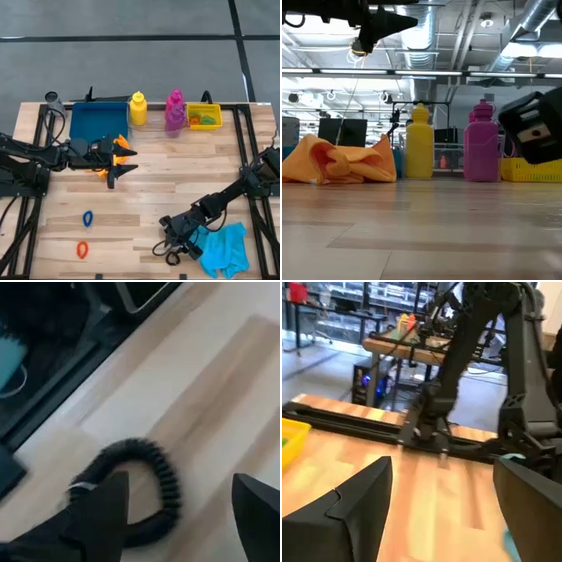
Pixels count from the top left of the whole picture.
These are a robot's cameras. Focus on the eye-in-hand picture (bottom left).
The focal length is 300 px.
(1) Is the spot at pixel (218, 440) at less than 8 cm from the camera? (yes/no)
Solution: no
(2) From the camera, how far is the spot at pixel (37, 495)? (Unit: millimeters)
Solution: approx. 148 mm
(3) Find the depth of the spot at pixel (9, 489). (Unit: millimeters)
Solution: approx. 154 mm
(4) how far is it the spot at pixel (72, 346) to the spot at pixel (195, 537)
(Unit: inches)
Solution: approx. 5.4 in
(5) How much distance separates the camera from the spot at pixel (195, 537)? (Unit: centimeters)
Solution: approx. 11.9 cm
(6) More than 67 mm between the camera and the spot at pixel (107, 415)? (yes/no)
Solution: yes
